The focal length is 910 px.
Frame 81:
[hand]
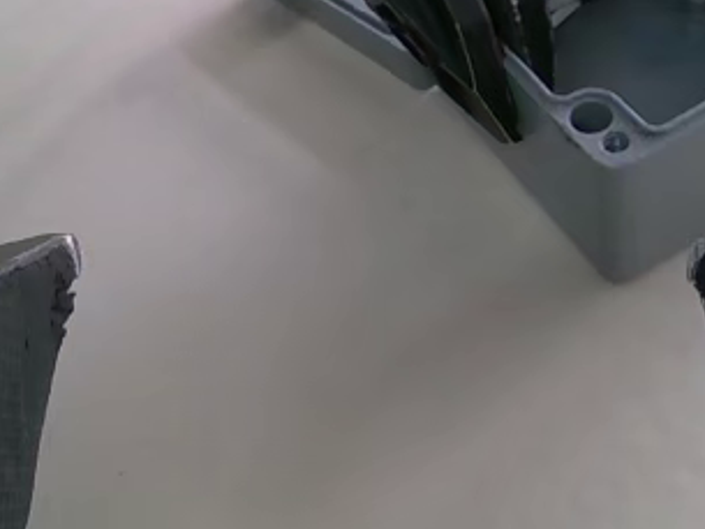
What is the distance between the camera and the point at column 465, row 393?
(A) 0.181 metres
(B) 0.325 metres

A

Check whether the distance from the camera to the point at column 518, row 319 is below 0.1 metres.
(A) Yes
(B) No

B

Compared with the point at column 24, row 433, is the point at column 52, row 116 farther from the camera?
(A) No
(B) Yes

B

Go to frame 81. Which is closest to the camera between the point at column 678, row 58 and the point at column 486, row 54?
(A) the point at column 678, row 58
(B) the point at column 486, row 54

B

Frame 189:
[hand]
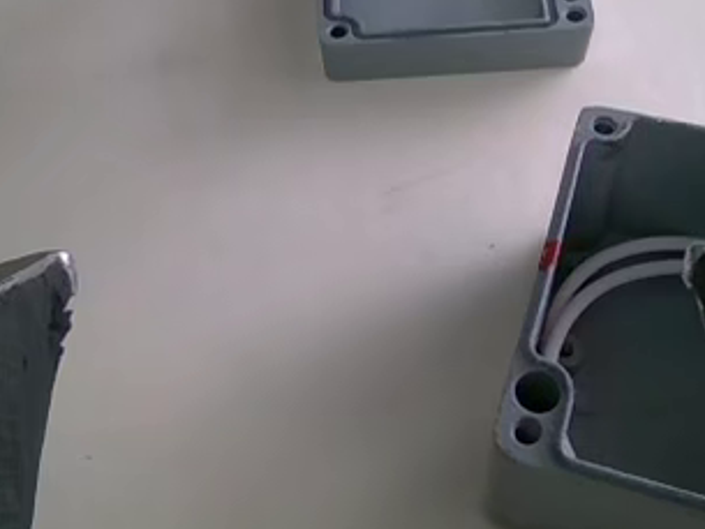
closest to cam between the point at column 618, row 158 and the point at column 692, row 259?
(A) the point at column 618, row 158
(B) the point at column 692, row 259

B

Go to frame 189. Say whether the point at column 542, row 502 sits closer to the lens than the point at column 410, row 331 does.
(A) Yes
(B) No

A

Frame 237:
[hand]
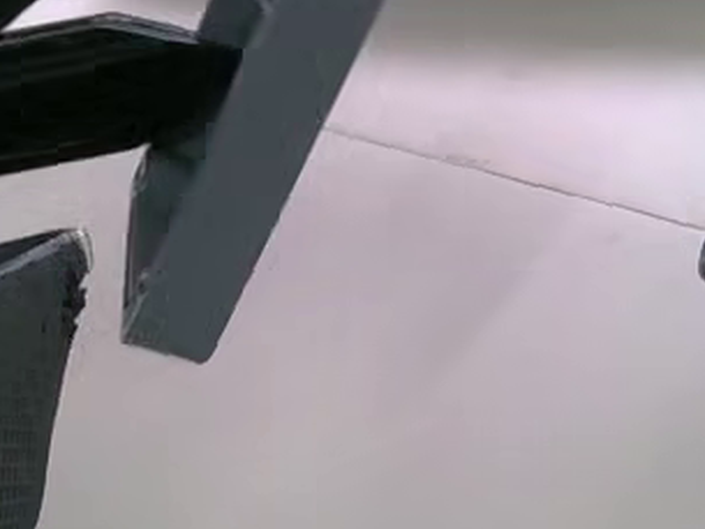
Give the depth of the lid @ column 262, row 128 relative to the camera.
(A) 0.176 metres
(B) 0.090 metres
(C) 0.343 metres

A

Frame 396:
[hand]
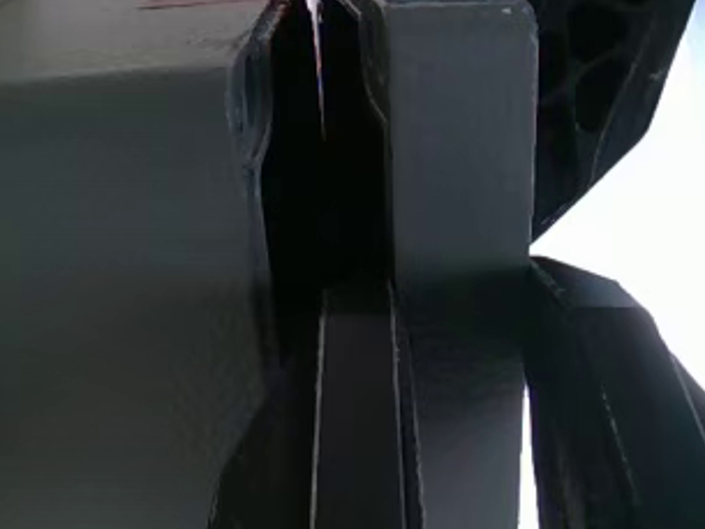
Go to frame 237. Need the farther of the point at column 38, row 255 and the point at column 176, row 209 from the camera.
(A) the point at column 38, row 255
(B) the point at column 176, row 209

B

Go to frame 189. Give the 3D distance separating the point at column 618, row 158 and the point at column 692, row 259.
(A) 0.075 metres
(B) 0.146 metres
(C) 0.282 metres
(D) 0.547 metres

A

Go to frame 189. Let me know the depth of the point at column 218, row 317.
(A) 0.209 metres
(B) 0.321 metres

A

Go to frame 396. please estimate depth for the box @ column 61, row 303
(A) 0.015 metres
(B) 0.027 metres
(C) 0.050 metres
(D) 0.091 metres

D

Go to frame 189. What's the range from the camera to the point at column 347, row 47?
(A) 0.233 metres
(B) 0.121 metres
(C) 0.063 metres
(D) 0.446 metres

A

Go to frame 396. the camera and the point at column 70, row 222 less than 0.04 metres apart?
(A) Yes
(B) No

B

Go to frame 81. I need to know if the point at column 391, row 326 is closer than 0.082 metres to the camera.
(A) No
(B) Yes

A

